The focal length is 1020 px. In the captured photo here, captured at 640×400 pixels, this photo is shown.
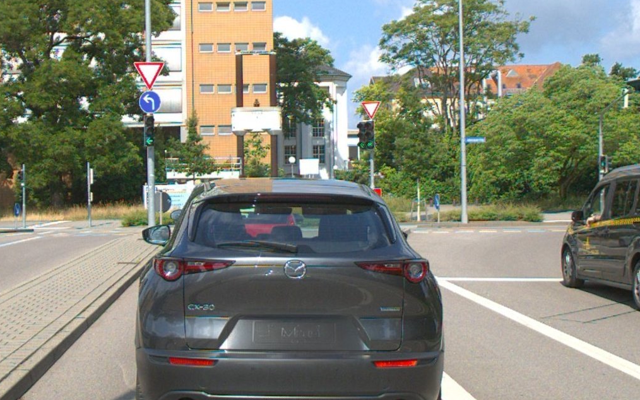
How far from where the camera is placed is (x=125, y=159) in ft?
218

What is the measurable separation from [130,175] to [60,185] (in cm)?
515

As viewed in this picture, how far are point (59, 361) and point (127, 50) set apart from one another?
67.4 meters

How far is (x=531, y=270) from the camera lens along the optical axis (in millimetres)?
18887

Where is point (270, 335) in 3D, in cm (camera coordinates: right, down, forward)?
(-26, 69, 544)

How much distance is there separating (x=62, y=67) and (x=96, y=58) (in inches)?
601

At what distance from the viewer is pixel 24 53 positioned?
248 feet

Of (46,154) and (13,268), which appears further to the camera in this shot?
(46,154)

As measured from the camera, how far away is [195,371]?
5.33 meters

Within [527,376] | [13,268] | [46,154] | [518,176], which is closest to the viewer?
[527,376]

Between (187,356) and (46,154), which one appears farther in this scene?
(46,154)

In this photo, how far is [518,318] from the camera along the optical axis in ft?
39.2

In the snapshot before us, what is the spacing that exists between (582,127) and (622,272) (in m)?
44.5

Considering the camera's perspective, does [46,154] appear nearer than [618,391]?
No

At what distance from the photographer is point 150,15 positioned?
68.6m

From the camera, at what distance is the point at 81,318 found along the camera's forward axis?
10.5 metres

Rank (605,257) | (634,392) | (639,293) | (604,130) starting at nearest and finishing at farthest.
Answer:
(634,392) < (639,293) < (605,257) < (604,130)

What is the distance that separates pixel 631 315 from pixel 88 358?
6.76 metres

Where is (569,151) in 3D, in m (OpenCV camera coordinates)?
(13.74, -2.56, 57.50)

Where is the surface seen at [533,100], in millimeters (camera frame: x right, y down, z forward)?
(12209, -5480, 59355)

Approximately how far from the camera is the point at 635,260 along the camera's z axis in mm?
13113

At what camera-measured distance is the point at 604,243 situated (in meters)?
14.5

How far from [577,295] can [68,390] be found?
901 cm
